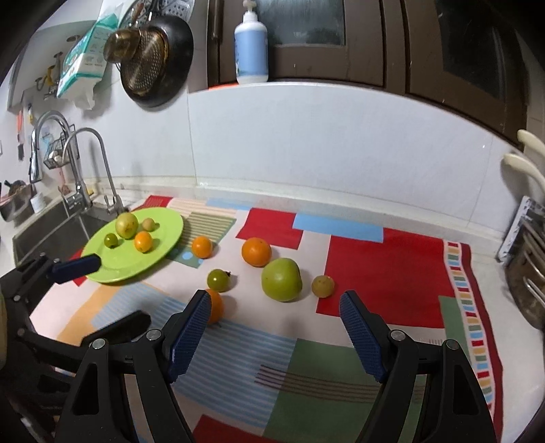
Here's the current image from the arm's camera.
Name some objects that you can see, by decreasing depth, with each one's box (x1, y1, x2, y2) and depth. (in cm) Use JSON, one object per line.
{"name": "metal faucet", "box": [62, 127, 125, 215], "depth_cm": 43.1}
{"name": "yellow-green round fruit", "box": [141, 218, 155, 232], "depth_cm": 34.5}
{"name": "yellow-green round fruit", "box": [115, 212, 139, 240], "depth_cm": 31.4}
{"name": "yellow-green round fruit", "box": [104, 233, 118, 248], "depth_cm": 29.9}
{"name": "orange fruit", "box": [134, 231, 153, 253], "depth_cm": 29.1}
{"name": "orange fruit", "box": [191, 236, 213, 259], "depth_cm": 29.1}
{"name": "green plate", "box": [81, 208, 183, 283], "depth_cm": 28.2}
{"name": "orange fruit", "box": [241, 238, 272, 267], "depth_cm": 27.4}
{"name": "small green fruit", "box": [207, 269, 231, 292], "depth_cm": 24.2}
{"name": "yellow-green round fruit", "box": [311, 275, 335, 298], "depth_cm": 23.4}
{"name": "green apple", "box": [261, 258, 302, 302], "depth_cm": 21.9}
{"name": "orange fruit", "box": [206, 288, 224, 325], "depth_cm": 20.0}

